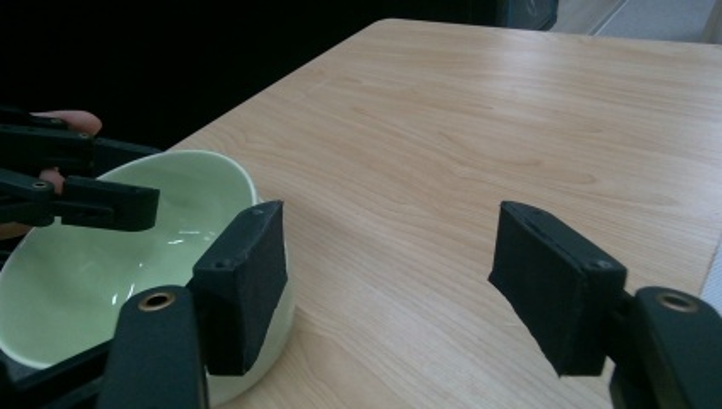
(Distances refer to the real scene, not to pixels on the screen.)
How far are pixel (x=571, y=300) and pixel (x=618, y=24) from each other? 223.8 cm
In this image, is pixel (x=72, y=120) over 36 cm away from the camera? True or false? false
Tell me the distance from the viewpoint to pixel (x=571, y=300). 7.2 cm
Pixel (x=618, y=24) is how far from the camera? 175.1 cm
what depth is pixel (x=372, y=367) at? 21.2 cm
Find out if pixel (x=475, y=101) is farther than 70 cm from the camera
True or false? false
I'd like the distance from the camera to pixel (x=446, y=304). 23.0 cm
